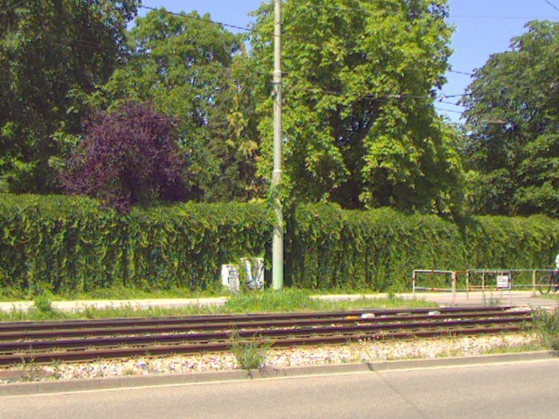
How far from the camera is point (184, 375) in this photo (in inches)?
370

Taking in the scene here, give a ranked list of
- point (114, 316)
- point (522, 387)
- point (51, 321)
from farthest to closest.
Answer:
point (114, 316)
point (51, 321)
point (522, 387)

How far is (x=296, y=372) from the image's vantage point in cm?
992

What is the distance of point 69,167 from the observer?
23472 mm

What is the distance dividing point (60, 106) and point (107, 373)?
63.1 ft

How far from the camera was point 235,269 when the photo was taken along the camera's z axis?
26.1 metres

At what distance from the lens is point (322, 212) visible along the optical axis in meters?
29.0

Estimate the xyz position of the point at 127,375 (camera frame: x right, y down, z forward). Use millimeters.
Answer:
(-1770, 1868, 9046)

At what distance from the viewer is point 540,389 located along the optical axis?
30.5 feet

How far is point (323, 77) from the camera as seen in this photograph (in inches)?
1411

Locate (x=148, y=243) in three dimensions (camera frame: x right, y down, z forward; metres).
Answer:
(-4.04, 1.00, 24.22)

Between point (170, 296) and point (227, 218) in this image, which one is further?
point (227, 218)

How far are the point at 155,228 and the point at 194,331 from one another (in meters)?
10.5

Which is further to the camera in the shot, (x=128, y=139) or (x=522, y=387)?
(x=128, y=139)

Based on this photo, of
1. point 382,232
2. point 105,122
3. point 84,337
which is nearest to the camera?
point 84,337

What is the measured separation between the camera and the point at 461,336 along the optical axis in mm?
14034

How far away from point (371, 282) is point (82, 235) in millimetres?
12315

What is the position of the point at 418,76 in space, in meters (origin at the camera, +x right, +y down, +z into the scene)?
(5.54, -5.26, 34.42)

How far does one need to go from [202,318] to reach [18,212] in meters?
7.85

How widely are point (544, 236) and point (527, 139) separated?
38.9 feet

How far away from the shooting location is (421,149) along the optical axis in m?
34.0

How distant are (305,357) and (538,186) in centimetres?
3830

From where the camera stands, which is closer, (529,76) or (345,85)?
(345,85)
